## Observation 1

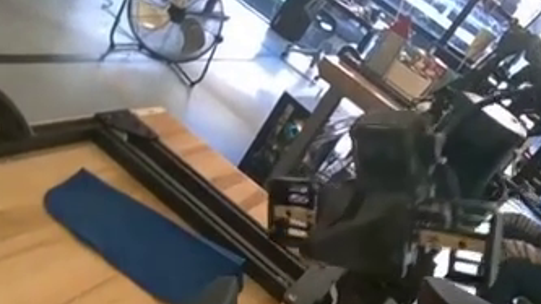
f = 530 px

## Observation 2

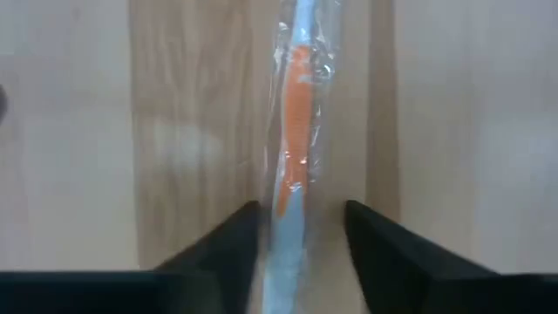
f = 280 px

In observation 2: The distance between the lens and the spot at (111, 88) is 0.3 feet.
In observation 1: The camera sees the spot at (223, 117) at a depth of 10.3 feet.
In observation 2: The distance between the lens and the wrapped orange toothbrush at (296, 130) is 0.3 feet.
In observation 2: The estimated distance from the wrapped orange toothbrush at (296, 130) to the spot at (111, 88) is 0.2 feet.
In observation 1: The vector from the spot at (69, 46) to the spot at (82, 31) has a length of 0.9 feet.
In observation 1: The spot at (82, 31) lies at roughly 10.2 feet from the camera.
